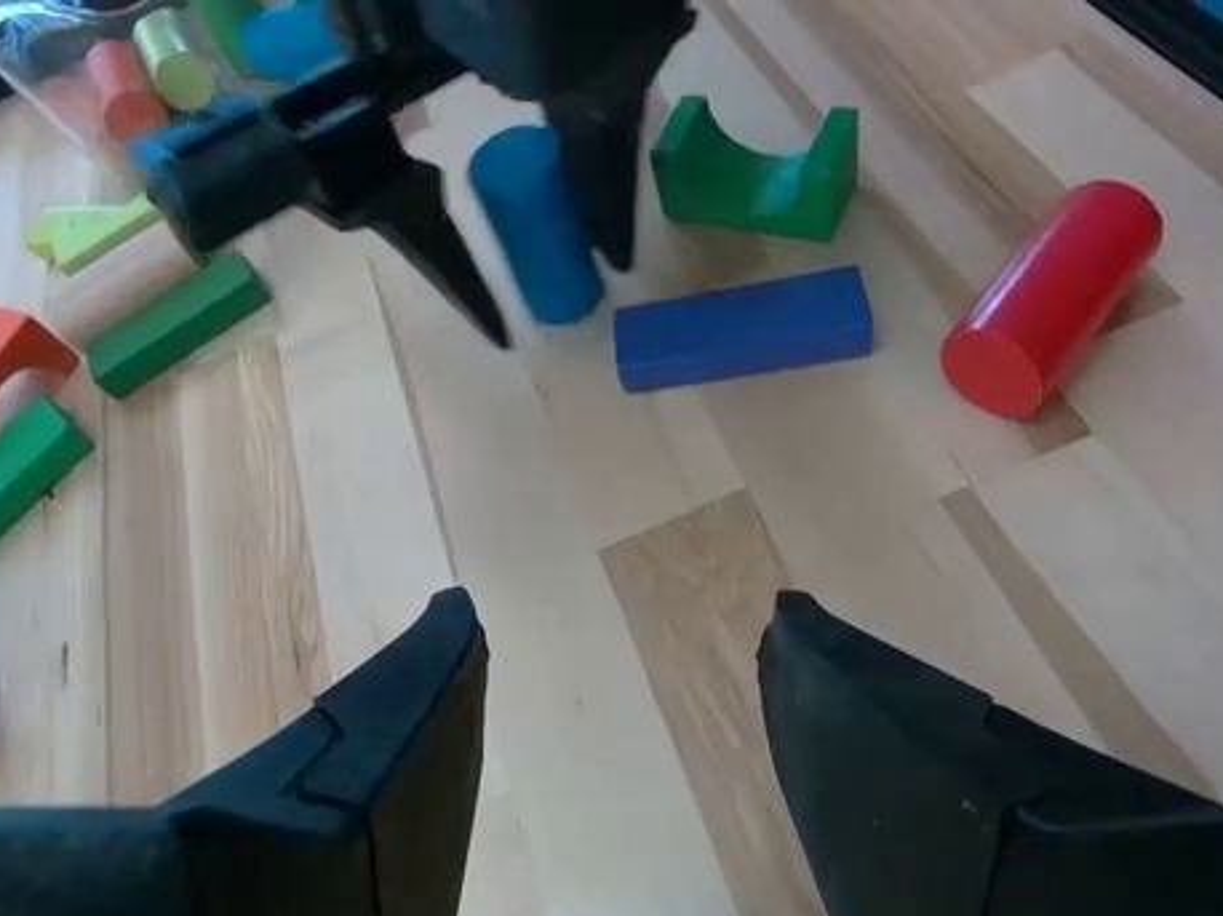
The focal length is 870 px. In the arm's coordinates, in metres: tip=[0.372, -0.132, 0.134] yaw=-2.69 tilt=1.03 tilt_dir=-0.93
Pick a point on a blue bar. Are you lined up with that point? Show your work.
Blue bar: pixel (738, 324)
Spot straight below the gripper: (738, 868)
Gap right in the image ≈ 0.025 m
Gap up in the image ≈ 0.145 m
Image right, in the arm's axes = (cos(yaw), sin(yaw)) = (cos(-2.69), sin(-2.69)) = (-0.900, -0.436)
Image up, in the arm's axes = (-sin(yaw), cos(yaw)) = (0.436, -0.900)
Move = gap right * image right + gap up * image up = 0.025 * (-0.900, -0.436) + 0.145 * (0.436, -0.900) = (0.041, -0.141) m
Goal = tip + move = (0.372, -0.132) + (0.041, -0.141) = (0.413, -0.273) m
Length of the move = sqrt(0.041^2 + (-0.141)^2) = 0.147 m
Lined up (within 0.02 m)? 0.147 >= 0.02, so no
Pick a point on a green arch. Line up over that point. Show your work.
Green arch: pixel (751, 164)
Spot straight below the gripper: (738, 868)
Gap right in the image ≈ 0.039 m
Gap up in the image ≈ 0.214 m
Image right, in the arm's axes = (cos(yaw), sin(yaw)) = (cos(-2.69), sin(-2.69)) = (-0.900, -0.436)
Image up, in the arm's axes = (-sin(yaw), cos(yaw)) = (0.436, -0.900)
Move = gap right * image right + gap up * image up = 0.039 * (-0.900, -0.436) + 0.214 * (0.436, -0.900) = (0.058, -0.210) m
Goal = tip + move = (0.372, -0.132) + (0.058, -0.210) = (0.430, -0.342) m
Length of the move = sqrt(0.058^2 + (-0.210)^2) = 0.218 m
Lined up already (within 0.02 m)? 0.218 >= 0.02, so no
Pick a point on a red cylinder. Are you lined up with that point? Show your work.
Red cylinder: pixel (1053, 260)
Spot straight below the gripper: (738, 868)
Gap right in the image ≈ 0.105 m
Gap up in the image ≈ 0.131 m
Image right, in the arm's axes = (cos(yaw), sin(yaw)) = (cos(-2.69), sin(-2.69)) = (-0.900, -0.436)
Image up, in the arm's axes = (-sin(yaw), cos(yaw)) = (0.436, -0.900)
Move = gap right * image right + gap up * image up = 0.105 * (-0.900, -0.436) + 0.131 * (0.436, -0.900) = (-0.037, -0.164) m
Goal = tip + move = (0.372, -0.132) + (-0.037, -0.164) = (0.335, -0.296) m
Length of the move = sqrt((-0.037)^2 + (-0.164)^2) = 0.168 m
Lined up (within 0.02 m)? 0.168 >= 0.02, so no
